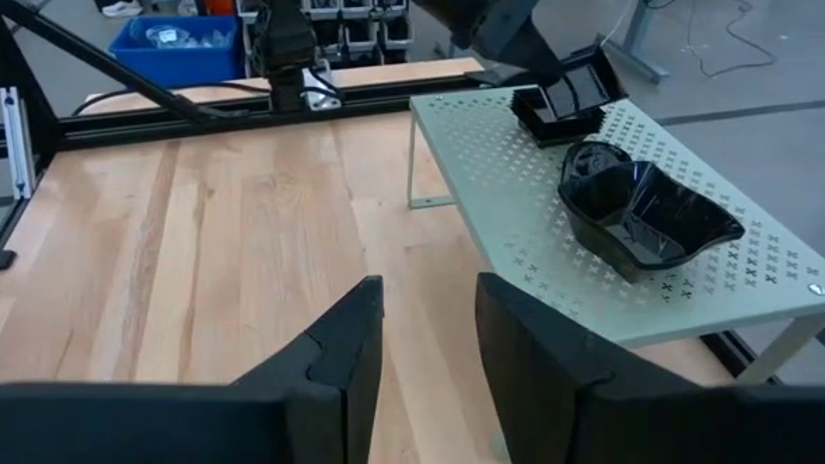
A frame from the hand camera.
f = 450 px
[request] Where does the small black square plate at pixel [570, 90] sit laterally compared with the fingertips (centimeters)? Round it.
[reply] 15 cm right
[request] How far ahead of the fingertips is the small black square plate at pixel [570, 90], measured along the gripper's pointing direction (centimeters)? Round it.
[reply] roughly 31 cm
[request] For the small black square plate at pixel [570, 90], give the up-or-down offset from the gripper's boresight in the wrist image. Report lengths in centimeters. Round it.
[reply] 2 cm up
